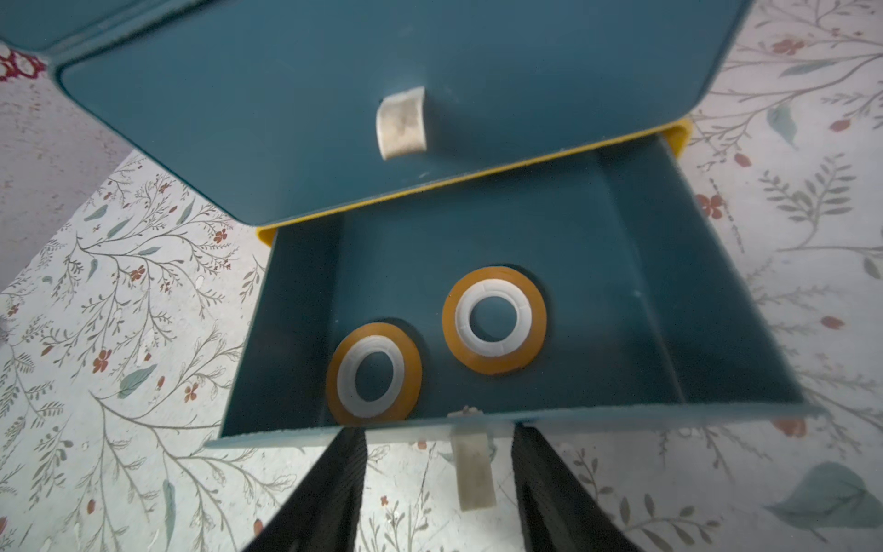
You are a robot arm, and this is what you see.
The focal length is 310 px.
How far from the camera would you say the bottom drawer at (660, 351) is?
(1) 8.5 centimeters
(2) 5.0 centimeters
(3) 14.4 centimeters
3

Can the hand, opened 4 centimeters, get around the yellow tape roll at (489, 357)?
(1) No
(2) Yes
1

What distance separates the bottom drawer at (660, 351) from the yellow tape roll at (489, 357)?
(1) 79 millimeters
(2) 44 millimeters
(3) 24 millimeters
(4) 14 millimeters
1

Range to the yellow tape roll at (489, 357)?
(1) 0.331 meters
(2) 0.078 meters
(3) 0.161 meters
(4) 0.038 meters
3

